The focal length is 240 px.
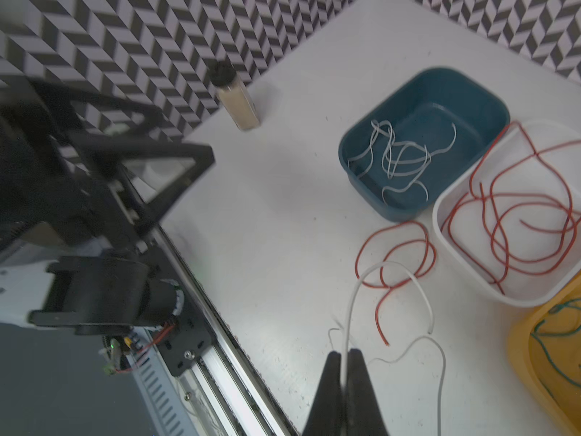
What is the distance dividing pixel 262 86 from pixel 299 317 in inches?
19.61

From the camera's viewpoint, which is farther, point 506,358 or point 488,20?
point 488,20

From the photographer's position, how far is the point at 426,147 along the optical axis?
407 mm

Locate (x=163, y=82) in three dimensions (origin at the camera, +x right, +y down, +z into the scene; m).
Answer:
(-0.234, -0.240, 0.523)

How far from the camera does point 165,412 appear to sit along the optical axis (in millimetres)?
357

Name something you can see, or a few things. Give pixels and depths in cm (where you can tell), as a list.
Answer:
- blue tub (364, 193)
- loose red cable (415, 222)
- white tub (540, 211): 30.4 cm
- thinner white strand (443, 362)
- white cable (351, 301)

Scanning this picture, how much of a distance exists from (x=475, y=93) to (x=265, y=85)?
0.44 m

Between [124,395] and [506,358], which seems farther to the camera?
[124,395]

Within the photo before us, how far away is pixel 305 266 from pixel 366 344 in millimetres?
139

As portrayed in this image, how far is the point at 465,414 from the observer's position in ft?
0.81

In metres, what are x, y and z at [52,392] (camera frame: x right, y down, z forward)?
(-0.337, 0.236, 0.415)

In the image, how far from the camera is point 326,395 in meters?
0.07

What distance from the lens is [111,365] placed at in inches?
14.95

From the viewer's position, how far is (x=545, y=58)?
389 millimetres

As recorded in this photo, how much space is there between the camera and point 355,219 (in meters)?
0.39

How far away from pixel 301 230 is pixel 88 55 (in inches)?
16.50

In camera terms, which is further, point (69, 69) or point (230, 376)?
point (69, 69)

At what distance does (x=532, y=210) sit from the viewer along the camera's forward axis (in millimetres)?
307
